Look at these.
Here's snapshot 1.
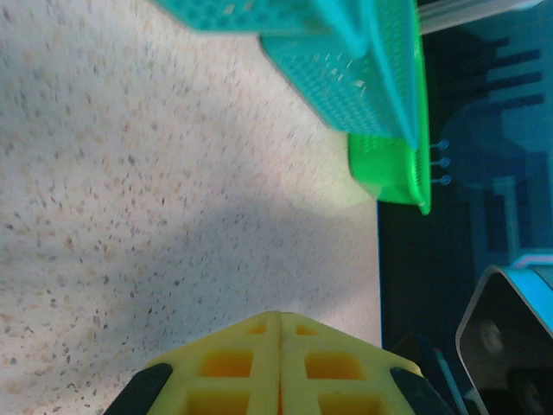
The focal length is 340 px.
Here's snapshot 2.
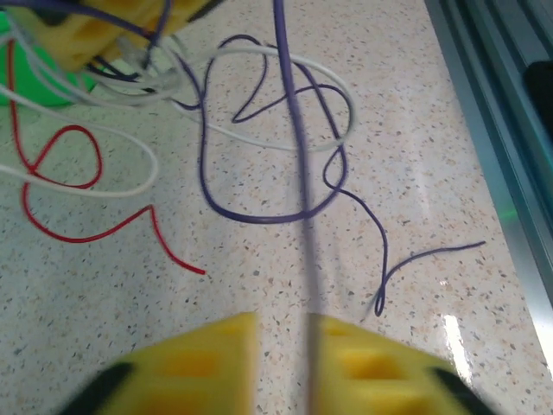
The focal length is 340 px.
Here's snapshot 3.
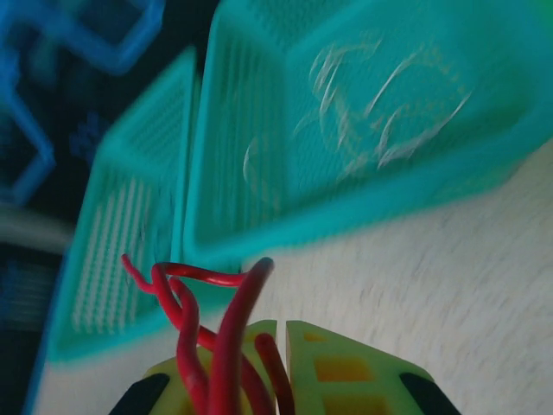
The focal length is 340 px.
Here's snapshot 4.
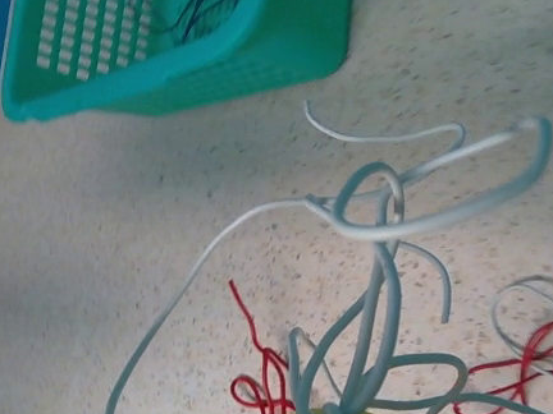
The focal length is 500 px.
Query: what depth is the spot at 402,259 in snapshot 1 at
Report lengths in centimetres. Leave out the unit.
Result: 69.9
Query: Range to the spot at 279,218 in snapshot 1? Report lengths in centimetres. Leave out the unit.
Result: 31.3
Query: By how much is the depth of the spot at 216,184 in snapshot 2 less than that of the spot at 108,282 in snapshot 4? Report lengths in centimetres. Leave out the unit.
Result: 20.4
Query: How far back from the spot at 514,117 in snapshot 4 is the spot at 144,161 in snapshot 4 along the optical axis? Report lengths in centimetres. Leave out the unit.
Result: 20.7
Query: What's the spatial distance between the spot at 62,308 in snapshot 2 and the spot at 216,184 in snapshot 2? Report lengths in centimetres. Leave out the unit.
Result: 12.3
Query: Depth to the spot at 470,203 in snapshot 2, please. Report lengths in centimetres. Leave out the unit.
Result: 21.8
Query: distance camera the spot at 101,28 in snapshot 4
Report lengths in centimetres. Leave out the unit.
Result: 41.9
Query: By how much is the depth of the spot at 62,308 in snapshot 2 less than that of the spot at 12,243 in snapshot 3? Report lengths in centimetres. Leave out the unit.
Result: 58.8
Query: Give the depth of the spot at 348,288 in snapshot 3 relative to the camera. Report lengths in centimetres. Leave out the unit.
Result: 28.4
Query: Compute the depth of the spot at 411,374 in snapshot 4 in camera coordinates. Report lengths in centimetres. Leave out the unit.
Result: 24.2
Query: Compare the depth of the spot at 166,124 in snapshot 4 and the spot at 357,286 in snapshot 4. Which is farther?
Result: spot at 166,124 in snapshot 4
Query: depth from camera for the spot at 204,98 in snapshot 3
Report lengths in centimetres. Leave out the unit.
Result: 35.1
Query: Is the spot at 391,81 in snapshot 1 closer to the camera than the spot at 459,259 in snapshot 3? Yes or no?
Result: No.
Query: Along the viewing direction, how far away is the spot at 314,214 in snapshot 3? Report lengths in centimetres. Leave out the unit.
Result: 19.6
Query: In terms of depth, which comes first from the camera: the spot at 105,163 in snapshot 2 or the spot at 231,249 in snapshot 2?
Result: spot at 231,249 in snapshot 2
